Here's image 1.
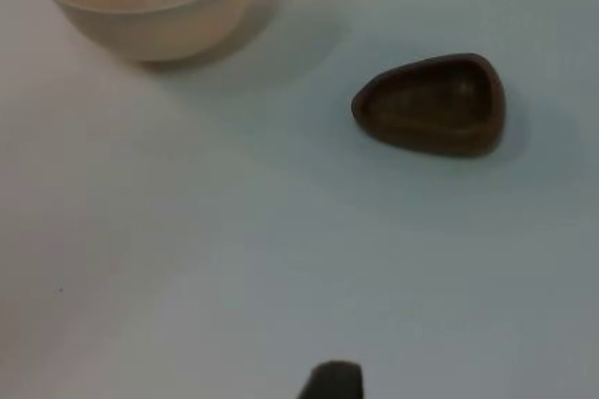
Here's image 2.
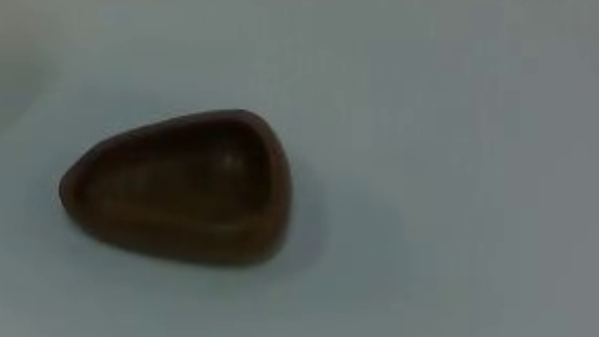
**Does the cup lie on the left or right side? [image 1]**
Right

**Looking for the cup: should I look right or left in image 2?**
Left

